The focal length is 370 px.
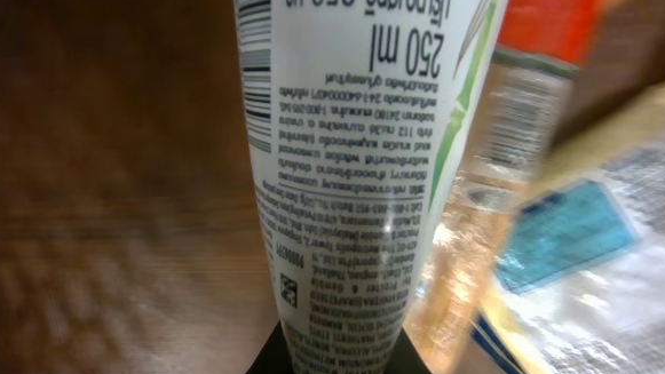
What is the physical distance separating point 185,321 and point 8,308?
0.113 meters

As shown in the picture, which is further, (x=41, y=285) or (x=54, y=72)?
(x=41, y=285)

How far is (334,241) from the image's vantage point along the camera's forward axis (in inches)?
2.37

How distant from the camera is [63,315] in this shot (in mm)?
232

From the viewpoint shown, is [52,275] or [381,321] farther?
[52,275]

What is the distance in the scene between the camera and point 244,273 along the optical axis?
0.213 meters

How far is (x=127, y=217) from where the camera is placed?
0.211 meters

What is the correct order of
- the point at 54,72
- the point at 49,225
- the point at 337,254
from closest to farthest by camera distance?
the point at 337,254
the point at 54,72
the point at 49,225

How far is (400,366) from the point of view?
63 millimetres

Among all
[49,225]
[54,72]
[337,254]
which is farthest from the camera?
[49,225]

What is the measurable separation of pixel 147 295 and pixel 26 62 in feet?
0.461

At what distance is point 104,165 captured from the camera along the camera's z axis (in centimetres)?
20.4

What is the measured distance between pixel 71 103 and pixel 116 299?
4.53 inches

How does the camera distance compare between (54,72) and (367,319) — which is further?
(54,72)

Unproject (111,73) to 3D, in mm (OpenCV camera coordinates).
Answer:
(-113, -58, 191)

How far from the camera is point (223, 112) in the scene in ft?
0.625

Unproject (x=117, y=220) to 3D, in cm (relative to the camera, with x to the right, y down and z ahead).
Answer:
(-12.1, 1.9, 21.2)

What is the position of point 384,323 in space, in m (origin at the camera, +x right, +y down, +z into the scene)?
(0.009, 0.023, 0.064)

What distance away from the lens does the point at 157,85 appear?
0.624 ft

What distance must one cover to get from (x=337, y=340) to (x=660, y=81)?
199mm

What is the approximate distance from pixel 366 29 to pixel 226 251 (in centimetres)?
18.0

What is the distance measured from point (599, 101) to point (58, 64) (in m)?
0.269

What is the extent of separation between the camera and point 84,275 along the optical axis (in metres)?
0.223
